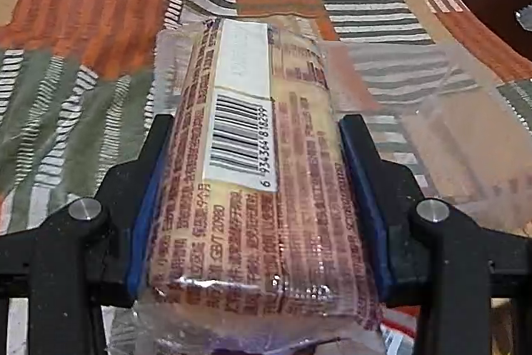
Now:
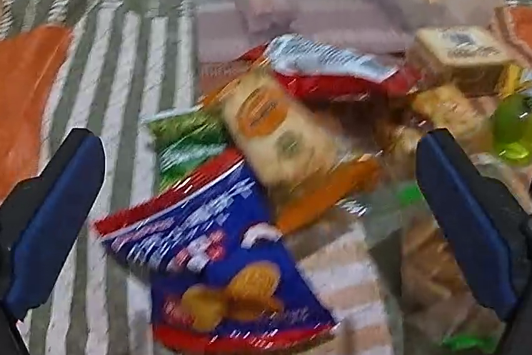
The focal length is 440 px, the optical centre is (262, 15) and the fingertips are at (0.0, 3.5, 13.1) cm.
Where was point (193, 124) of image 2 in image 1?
out of view
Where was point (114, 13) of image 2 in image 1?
[51, 195]
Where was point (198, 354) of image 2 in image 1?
out of view
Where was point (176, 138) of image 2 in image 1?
out of view
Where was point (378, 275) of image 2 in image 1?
out of view
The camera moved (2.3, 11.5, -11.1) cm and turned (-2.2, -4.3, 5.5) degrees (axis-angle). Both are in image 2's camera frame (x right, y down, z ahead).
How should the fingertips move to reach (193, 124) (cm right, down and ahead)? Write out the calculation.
Match in image 1: out of view, so can't triangulate
Depth by eye ≈ 25.3 cm
Right of the camera ≈ -4.1 cm
Down from the camera ≈ 6.5 cm
Offset = (right, down, depth) - fingertips = (-4.1, 6.5, 25.3) - (0.0, 3.5, 13.1) = (-4.1, 3.0, 12.2) cm
Between the fingers? no
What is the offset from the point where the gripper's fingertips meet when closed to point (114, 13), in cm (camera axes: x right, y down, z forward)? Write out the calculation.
Match in image 1: (51, 195)
Lens distortion: too large to triangulate
Depth by eye ≈ 36.2 cm
Right of the camera ≈ -12.7 cm
Down from the camera ≈ -0.2 cm
Offset = (right, down, depth) - fingertips = (-12.7, -0.2, 36.2) - (0.0, 3.5, 13.1) = (-12.7, -3.7, 23.1) cm
Between the fingers? no
